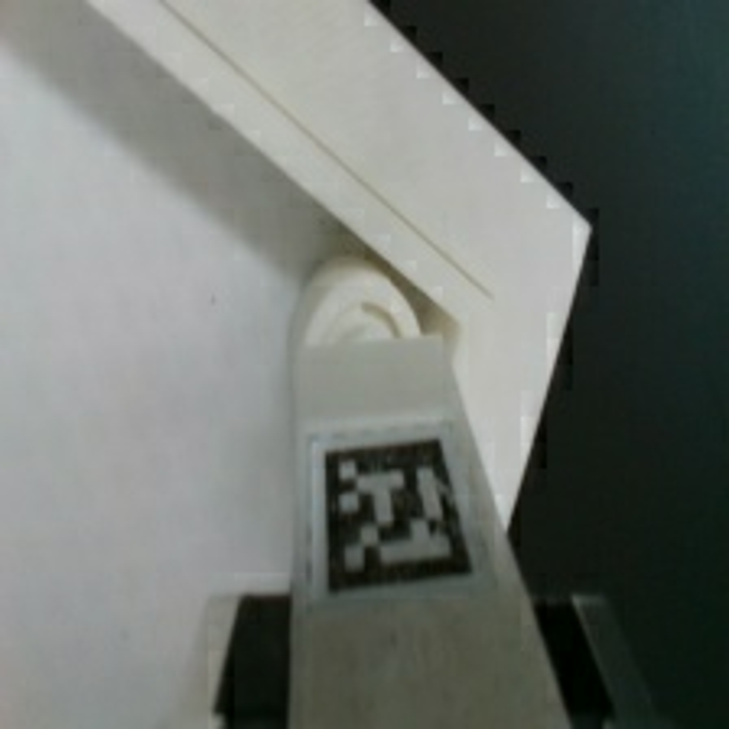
Taking 6 centimeters as the threshold, is the point at (x=128, y=190) beyond it from the camera? Return a boolean. True
How far is the point at (x=414, y=82) located from the point at (x=200, y=314)? About 6.8 centimeters apart.
In terms of distance from the camera, does the point at (x=369, y=174) exceed the point at (x=200, y=314)? Return a boolean. False
The point at (x=408, y=252) and the point at (x=616, y=343): which one is nearer to the camera? The point at (x=408, y=252) is nearer the lens.
